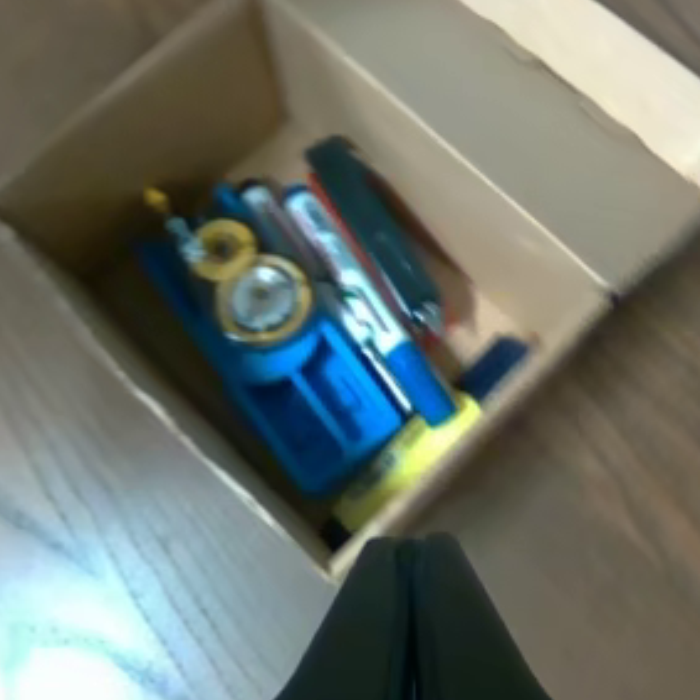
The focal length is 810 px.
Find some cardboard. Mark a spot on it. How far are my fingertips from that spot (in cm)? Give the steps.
Where the fingertips would meet: at (411, 592), depth ≈ 9.5 cm
Cardboard: at (406, 38), depth ≈ 35.0 cm
Ahead = object depth - fingertip depth = 35.0 - 9.5 = 25.5 cm
Right of the fingertips ≈ -0.2 cm
Down from the fingertips ≈ -14.8 cm
Total distance = sqrt(ahead^2 + right^2 + down^2) = sqrt(25.5^2 + (-0.2)^2 + (-14.8)^2) = 29.5 cm
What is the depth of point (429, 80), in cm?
32.9
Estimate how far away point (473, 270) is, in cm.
37.1
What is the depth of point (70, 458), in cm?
36.5
